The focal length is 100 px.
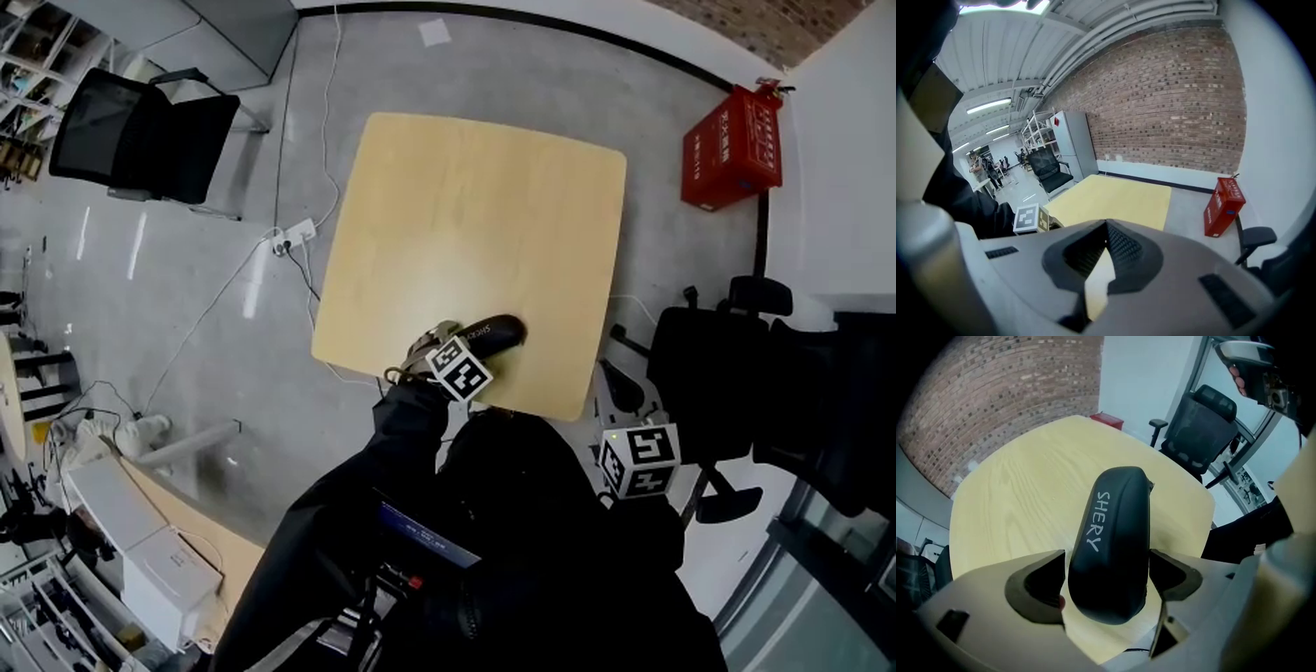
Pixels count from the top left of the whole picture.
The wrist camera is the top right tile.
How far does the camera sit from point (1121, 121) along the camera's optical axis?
1.571m

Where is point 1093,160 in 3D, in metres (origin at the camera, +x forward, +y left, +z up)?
(2.240, 0.302, 0.191)

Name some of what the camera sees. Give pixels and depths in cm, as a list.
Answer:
- table [1116, 196]: 51.6 cm

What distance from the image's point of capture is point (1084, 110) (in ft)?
6.192

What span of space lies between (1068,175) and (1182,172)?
183.0 cm

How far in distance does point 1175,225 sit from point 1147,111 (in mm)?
1544

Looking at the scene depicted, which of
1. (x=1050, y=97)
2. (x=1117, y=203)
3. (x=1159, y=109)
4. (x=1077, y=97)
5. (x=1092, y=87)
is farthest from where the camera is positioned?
(x=1050, y=97)

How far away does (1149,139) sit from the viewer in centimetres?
144.7

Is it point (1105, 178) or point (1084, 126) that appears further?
point (1084, 126)

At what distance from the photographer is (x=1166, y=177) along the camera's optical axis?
1532 mm

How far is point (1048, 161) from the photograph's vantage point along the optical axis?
1.609 m

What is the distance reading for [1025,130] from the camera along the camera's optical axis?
115.68 inches

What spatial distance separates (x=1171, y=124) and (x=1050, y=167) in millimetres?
2029

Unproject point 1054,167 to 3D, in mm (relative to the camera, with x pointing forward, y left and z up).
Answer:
(1665, 949, 20)

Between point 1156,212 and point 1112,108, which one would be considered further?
point 1112,108

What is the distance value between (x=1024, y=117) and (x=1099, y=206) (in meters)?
5.471

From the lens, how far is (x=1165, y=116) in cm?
116.2

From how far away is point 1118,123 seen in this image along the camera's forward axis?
1.616 m
